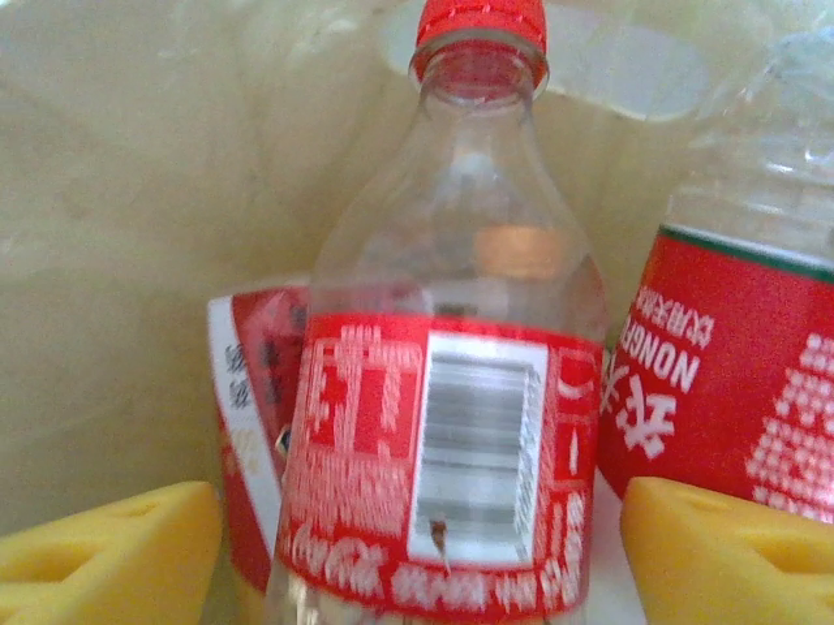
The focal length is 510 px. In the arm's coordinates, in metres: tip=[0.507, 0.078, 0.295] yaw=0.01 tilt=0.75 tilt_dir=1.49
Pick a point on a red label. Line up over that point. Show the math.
Red label: at (443, 444)
Spot straight below the gripper: (419, 507)
Error right in the image ≈ 0.001 m
Error up in the image ≈ 0.010 m
Image right, in the arm's axes = (cos(yaw), sin(yaw)) = (cos(0.01), sin(0.01)) = (1.000, 0.010)
Image up, in the arm's axes = (-sin(yaw), cos(yaw)) = (-0.010, 1.000)
Move = error right × image right + error up × image up = 0.001 × (1.000, 0.010) + 0.010 × (-0.010, 1.000) = (0.001, 0.010) m
New position = tip + move = (0.507, 0.078) + (0.001, 0.010) = (0.508, 0.088) m
Distance to move = √(0.001² + 0.010²) = 0.010 m
Lined up before moving (within 0.02 m)? 0.010 < 0.02, so yes
